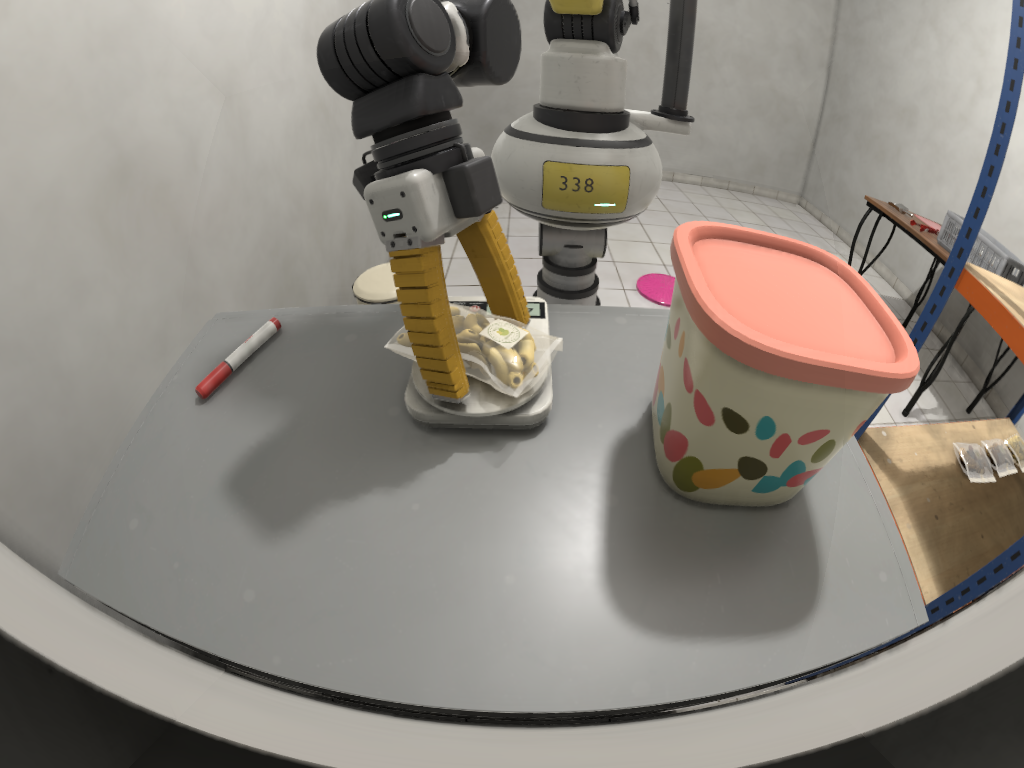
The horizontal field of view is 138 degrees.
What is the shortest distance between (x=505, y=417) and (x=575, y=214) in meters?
0.476

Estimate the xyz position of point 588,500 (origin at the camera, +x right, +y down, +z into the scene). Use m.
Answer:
(0.058, 0.088, 0.308)

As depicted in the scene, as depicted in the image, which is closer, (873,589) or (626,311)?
(873,589)

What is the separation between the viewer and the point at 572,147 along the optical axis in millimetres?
609

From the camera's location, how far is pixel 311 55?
3.231ft

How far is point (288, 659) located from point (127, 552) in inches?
7.89

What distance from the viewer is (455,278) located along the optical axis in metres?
2.098

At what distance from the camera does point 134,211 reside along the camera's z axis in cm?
50.4

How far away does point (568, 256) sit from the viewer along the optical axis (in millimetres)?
852

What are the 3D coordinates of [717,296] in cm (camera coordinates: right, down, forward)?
(12.2, -5.2, 22.9)

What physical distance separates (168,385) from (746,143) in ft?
14.541

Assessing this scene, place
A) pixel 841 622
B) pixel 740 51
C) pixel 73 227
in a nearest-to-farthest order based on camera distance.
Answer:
1. pixel 841 622
2. pixel 73 227
3. pixel 740 51

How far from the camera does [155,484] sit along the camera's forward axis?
0.986ft

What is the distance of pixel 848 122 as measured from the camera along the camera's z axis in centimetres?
241.5

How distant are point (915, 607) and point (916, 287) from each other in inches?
130.89

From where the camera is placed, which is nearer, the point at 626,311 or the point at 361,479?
the point at 361,479

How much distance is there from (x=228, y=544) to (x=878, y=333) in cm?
50.4

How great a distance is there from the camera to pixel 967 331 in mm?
1581

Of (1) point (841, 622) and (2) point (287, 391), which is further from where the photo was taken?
(2) point (287, 391)

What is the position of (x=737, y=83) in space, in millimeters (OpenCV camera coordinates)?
(2016, -2687, 2745)

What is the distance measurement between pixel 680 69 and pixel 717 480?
74.7 centimetres

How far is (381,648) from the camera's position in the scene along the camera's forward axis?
226mm

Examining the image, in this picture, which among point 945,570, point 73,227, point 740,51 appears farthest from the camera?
point 740,51
